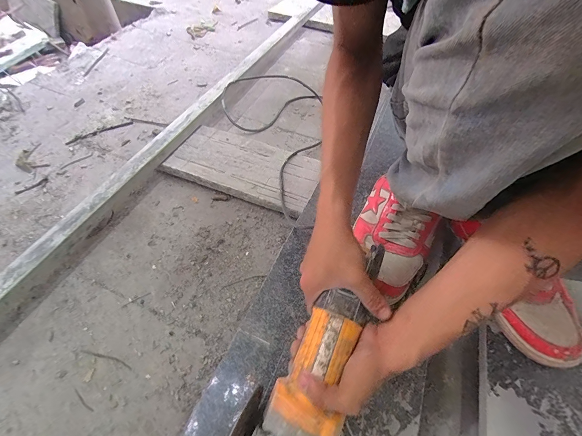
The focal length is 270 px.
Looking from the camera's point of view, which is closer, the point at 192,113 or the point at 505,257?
the point at 505,257

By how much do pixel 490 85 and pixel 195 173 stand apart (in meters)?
0.523

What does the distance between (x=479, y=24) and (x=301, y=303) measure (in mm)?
352

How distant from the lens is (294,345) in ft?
1.008

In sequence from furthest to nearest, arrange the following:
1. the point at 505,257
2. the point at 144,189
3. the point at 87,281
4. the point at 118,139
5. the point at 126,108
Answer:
1. the point at 126,108
2. the point at 118,139
3. the point at 144,189
4. the point at 87,281
5. the point at 505,257

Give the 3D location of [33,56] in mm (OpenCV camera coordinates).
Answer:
(-1195, -748, 1274)

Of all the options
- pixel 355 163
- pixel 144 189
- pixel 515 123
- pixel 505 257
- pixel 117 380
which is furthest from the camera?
pixel 144 189

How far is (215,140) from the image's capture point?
0.629 metres

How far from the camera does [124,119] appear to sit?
0.710 meters

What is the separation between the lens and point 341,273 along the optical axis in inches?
11.45

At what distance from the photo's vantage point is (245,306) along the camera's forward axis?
44.0 centimetres

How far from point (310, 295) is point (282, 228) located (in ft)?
0.740

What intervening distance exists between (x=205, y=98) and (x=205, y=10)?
29.34 inches

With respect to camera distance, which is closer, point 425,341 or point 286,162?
point 425,341

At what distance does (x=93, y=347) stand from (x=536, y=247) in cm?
55.4

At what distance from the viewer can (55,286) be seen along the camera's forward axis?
1.496 feet

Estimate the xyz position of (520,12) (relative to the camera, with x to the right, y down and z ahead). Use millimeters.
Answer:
(87, -78, 104)

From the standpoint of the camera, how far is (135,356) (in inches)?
15.74

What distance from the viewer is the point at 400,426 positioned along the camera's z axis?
1.033 ft

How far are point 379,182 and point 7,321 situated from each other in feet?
2.043

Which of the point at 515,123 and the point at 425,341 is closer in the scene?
the point at 515,123

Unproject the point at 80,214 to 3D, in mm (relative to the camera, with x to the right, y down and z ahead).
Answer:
(-357, -5, 466)

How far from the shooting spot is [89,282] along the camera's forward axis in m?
0.462
